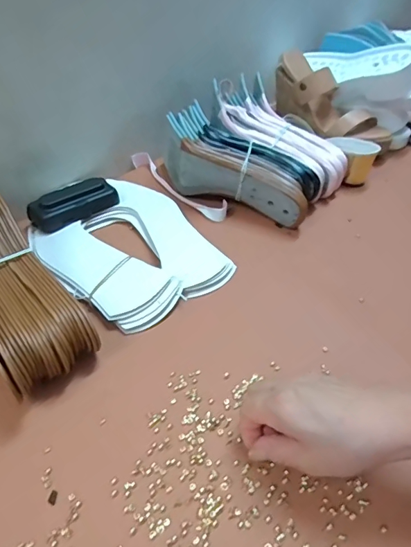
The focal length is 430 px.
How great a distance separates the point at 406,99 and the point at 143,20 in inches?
35.20

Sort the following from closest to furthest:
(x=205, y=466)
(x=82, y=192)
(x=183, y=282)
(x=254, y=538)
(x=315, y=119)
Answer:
(x=254, y=538) → (x=205, y=466) → (x=183, y=282) → (x=82, y=192) → (x=315, y=119)

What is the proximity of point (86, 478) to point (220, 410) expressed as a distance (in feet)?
0.38

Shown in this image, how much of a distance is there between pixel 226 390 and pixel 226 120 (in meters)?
0.39

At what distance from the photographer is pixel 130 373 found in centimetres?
38.7

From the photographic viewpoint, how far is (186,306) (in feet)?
1.46

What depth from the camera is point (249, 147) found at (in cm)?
56.5

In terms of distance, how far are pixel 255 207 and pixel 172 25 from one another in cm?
97.4

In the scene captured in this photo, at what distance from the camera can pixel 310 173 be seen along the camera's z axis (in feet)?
1.82

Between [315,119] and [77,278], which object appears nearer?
[77,278]

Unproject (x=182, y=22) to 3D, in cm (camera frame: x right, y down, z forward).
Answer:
(-6.7, -73.5, 126.8)

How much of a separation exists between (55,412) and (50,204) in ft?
0.83

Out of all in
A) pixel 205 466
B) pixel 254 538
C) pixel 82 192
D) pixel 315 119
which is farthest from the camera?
pixel 315 119

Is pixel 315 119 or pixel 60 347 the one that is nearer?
pixel 60 347

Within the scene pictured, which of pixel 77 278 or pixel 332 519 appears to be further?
pixel 77 278

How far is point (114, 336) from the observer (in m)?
0.41

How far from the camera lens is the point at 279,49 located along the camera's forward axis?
130.8 centimetres

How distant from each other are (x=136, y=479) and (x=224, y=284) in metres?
0.22

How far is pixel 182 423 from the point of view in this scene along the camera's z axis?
1.156ft

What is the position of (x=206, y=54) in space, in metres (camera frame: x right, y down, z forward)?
(0.004, -0.667, 1.316)

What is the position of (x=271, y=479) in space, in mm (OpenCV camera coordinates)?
(49, 155, 321)

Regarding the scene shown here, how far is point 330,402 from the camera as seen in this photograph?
28.1 centimetres

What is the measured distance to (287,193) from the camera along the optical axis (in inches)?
20.43
